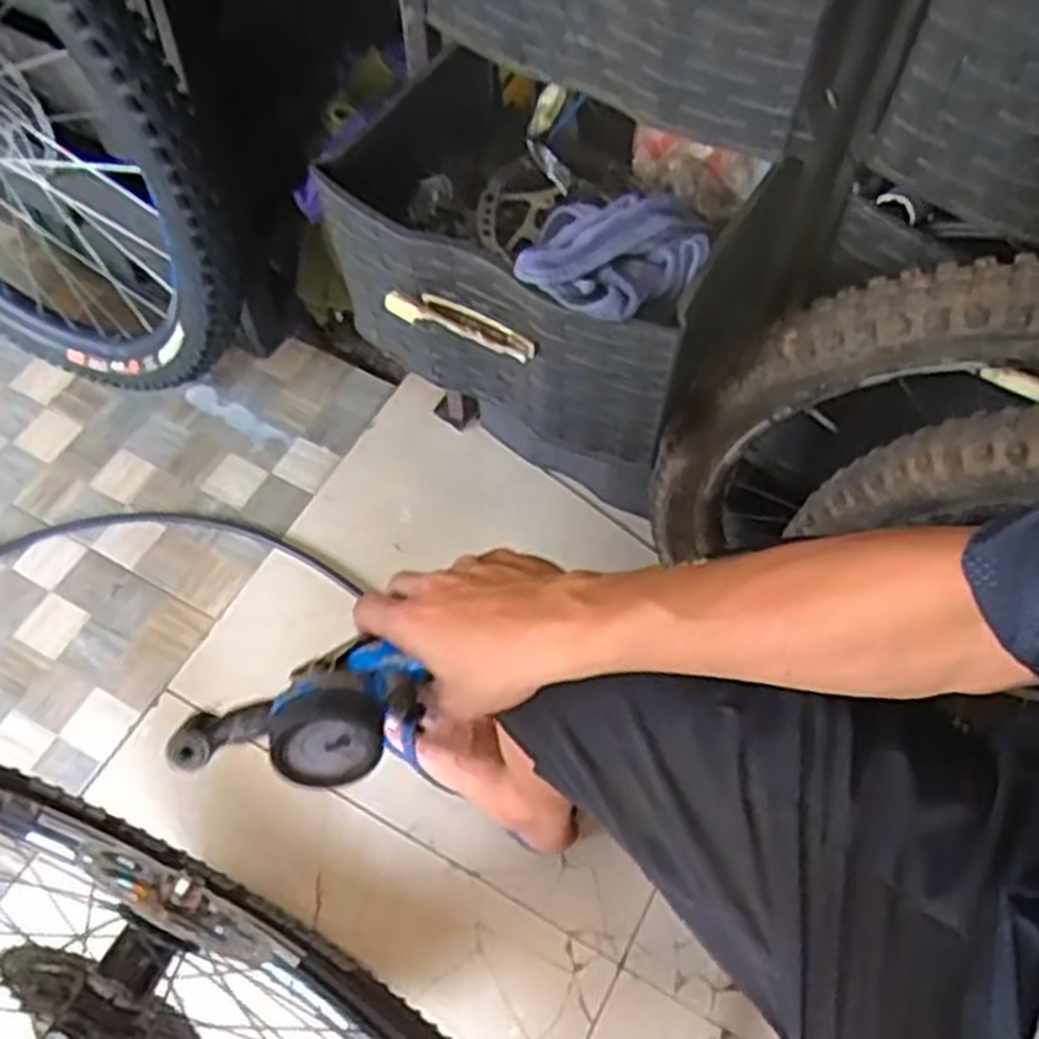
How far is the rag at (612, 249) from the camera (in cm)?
62.6
